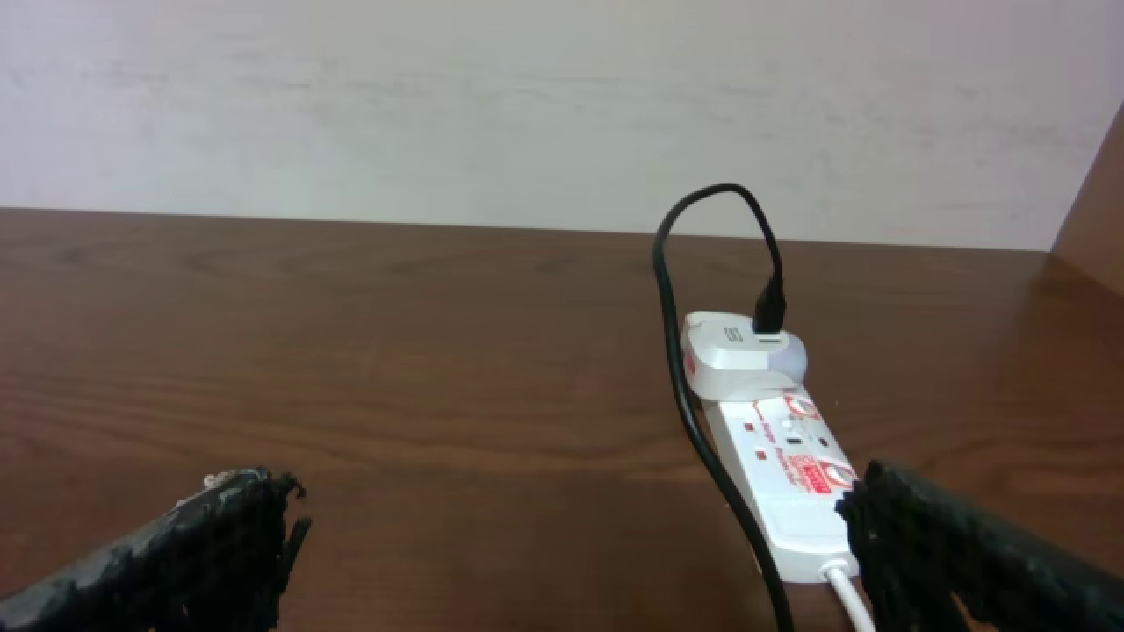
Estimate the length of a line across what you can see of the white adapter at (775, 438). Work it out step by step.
Actual span ≈ 15.0 cm
Endpoints: (726, 315), (828, 569)
Span in pixels = sqrt((828 - 726)^2 + (569 - 315)^2) = 274 px
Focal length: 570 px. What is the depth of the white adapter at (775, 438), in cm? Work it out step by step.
Distance from the camera = focal length * actual span / span in pixels = 570 * 15.0 / 274 = 31.2 cm
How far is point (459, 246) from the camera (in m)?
0.567
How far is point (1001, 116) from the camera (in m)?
0.561
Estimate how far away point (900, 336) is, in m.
0.447
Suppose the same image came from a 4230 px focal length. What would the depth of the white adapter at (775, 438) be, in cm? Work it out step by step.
Distance from the camera = focal length * actual span / span in pixels = 4230 * 15.0 / 274 = 231.6 cm
